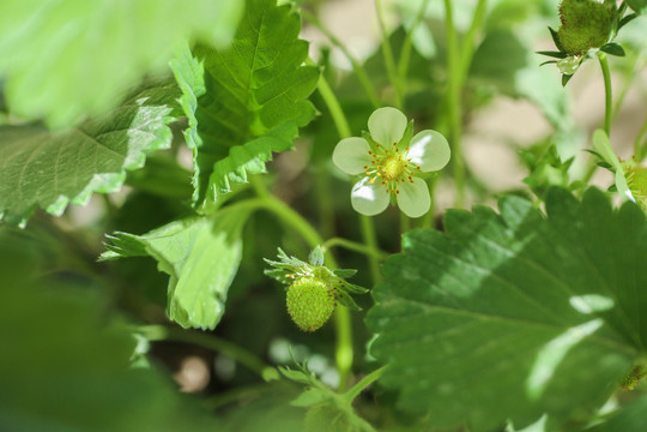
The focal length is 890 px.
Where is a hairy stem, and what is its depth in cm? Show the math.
Position in the image: (331, 263)
Opposite edges: (257, 181), (348, 383)
Apparent span = sqrt((348 - 257)^2 + (383 - 181)^2) = 222 px
Actual span ≈ 5.3 cm
Depth = focal length * actual span / apparent span = 890 * 5.3 / 222 = 21.2 cm
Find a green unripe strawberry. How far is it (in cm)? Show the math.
Position in the image: (310, 303)
Opposite edges: (309, 277), (312, 330)
Apparent span = sqrt((312 - 309)^2 + (330 - 277)^2) = 53 px
Actual span ≈ 1.1 cm
Depth = focal length * actual span / apparent span = 890 * 1.1 / 53 = 18.5 cm
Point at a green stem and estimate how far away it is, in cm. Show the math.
Position in the image: (345, 135)
Opposite edges: (321, 77), (379, 279)
Apparent span = sqrt((379 - 321)^2 + (279 - 77)^2) = 210 px
Actual span ≈ 4.8 cm
Depth = focal length * actual span / apparent span = 890 * 4.8 / 210 = 20.3 cm
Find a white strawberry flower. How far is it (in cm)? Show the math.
Position in the image: (392, 163)
Opposite edges: (352, 187), (443, 137)
Apparent span = sqrt((443 - 352)^2 + (187 - 137)^2) = 104 px
Actual span ≈ 2.2 cm
Depth = focal length * actual span / apparent span = 890 * 2.2 / 104 = 18.8 cm
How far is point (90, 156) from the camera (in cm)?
18.1
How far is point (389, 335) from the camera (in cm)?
17.0
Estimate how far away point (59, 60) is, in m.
0.144
